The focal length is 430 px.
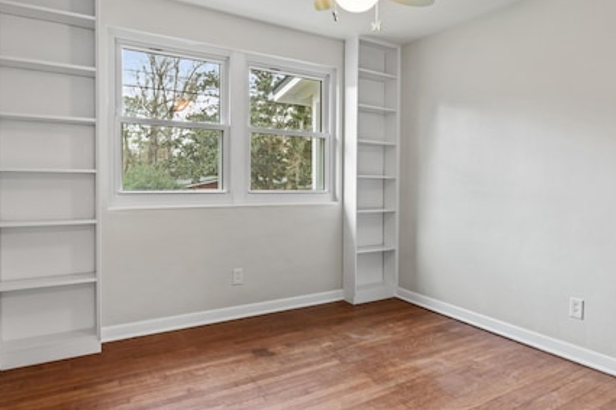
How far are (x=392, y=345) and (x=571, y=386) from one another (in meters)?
1.15

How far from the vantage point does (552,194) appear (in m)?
2.88

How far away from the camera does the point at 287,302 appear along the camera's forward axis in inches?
157

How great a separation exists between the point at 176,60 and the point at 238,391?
2.54 meters

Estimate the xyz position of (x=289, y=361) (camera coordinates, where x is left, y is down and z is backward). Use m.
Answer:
(0.11, 1.01, -2.87)

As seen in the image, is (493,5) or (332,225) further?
(332,225)

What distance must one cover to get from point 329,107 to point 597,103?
2317 millimetres

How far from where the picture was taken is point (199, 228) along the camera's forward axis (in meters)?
3.59

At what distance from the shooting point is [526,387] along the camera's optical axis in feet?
7.93

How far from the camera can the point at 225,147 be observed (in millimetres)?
3745

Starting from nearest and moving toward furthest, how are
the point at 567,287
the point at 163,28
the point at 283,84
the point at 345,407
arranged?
1. the point at 345,407
2. the point at 567,287
3. the point at 163,28
4. the point at 283,84

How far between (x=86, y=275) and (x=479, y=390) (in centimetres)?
258

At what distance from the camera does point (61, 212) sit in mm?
3071

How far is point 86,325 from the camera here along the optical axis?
3164 mm

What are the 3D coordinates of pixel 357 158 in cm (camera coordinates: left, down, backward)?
(-49, -45, -413)

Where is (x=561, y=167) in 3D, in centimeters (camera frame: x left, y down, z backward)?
(-175, -26, -282)

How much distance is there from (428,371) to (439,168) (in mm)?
1855

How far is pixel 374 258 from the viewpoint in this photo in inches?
173

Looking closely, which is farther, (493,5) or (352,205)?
(352,205)

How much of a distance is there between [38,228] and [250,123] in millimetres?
1704

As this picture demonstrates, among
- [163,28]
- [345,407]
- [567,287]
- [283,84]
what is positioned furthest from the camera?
[283,84]

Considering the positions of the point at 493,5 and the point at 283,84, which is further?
the point at 283,84

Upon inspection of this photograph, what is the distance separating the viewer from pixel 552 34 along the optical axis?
2.84 metres
